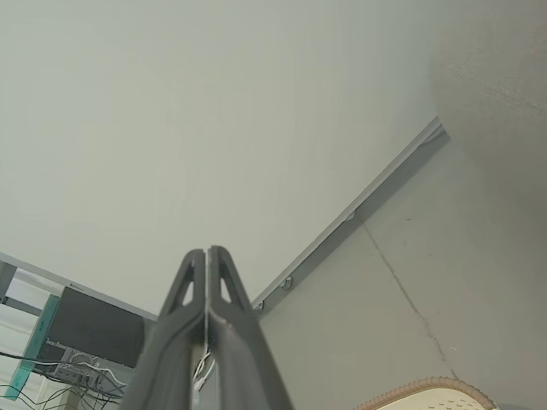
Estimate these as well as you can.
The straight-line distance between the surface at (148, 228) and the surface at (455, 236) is 59.9 cm.
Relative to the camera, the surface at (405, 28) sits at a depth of 65.9 cm.
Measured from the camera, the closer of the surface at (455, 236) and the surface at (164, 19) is the surface at (164, 19).
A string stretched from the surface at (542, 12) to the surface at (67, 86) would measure 62.1 cm.
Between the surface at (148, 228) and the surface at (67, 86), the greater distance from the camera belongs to the surface at (148, 228).
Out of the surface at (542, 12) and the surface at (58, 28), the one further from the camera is the surface at (58, 28).
